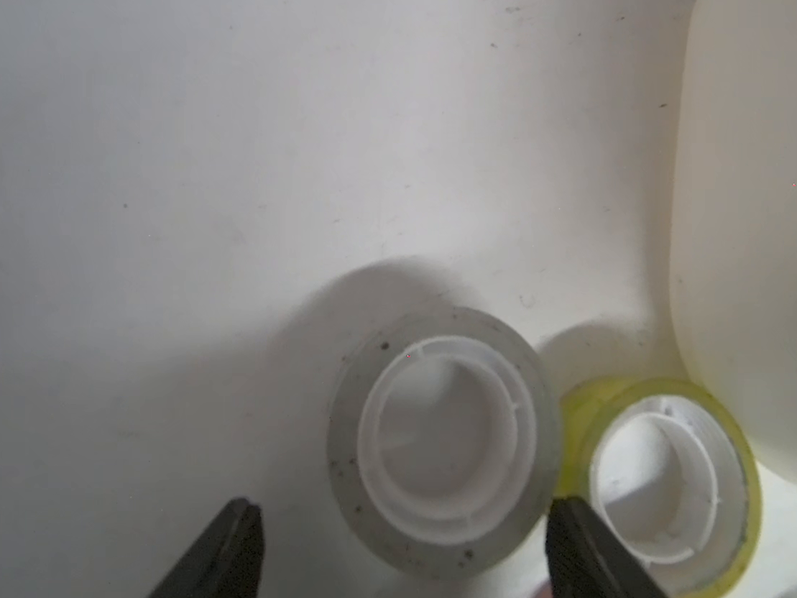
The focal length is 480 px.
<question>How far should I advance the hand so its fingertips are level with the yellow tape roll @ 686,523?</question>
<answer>Approximately 0.7 centimeters.</answer>
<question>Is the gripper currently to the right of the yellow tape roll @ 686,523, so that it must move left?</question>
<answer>No.</answer>
